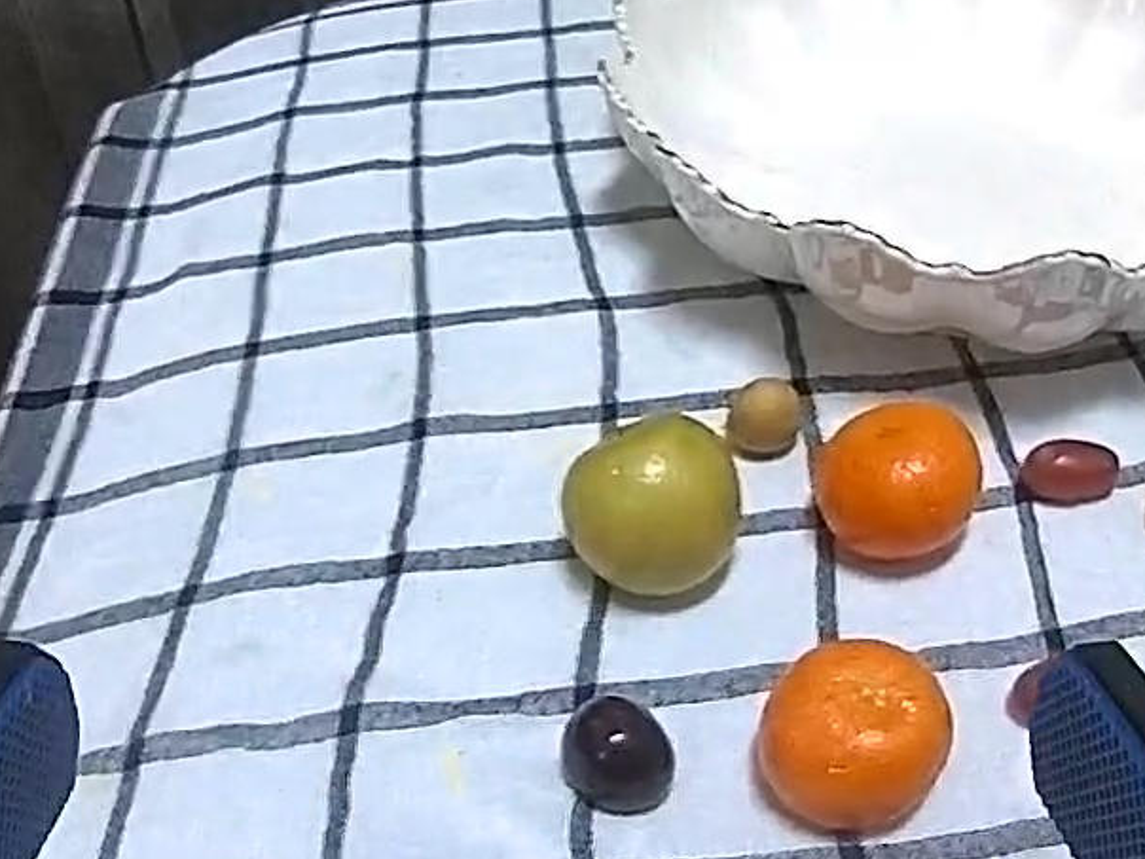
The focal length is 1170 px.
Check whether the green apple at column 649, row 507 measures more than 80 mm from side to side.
No

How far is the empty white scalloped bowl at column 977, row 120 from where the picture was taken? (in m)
0.471 m

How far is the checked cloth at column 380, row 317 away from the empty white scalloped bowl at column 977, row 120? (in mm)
264 mm

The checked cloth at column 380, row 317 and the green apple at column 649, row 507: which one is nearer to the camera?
The green apple

